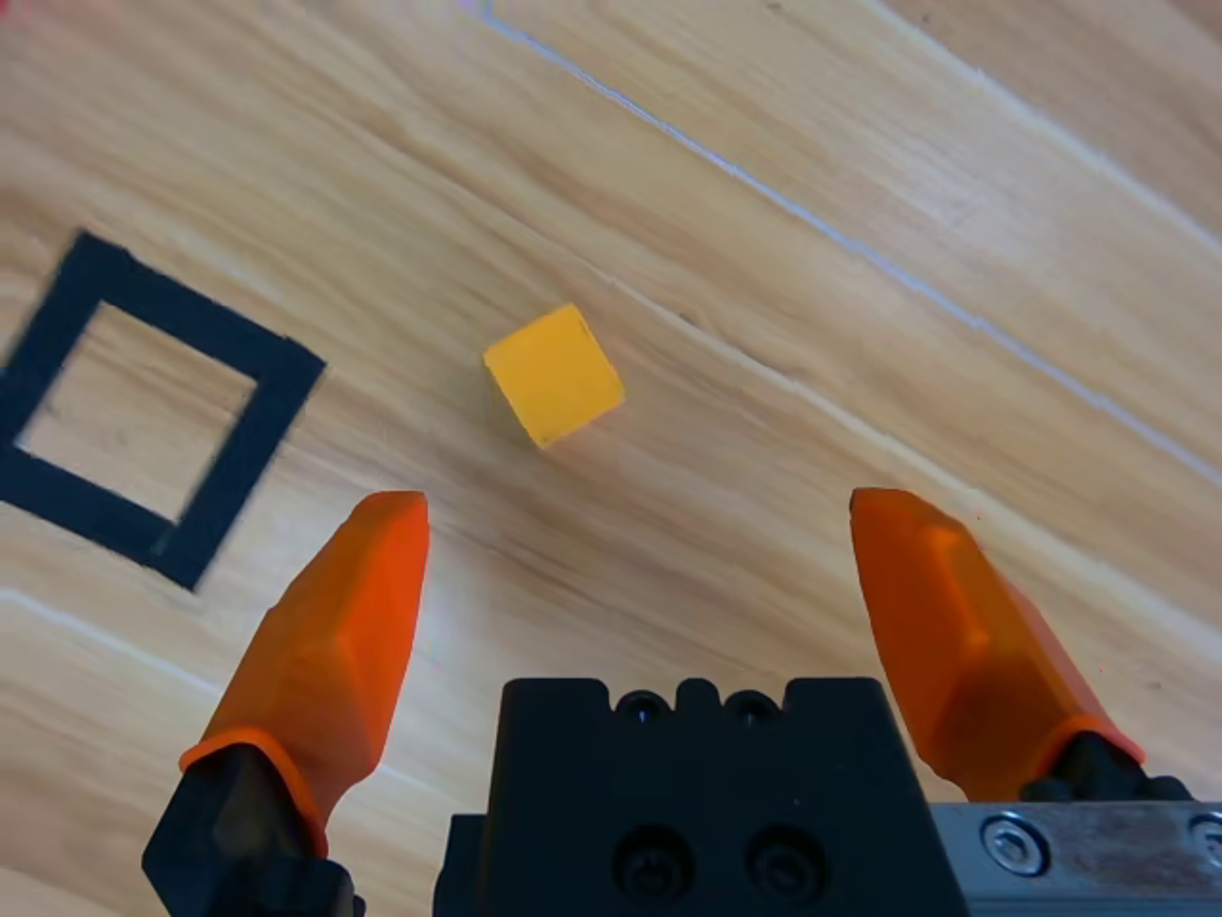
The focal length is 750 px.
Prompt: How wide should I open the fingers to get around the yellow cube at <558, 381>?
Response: around 38 mm

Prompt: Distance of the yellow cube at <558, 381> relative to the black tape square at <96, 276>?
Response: around 181 mm

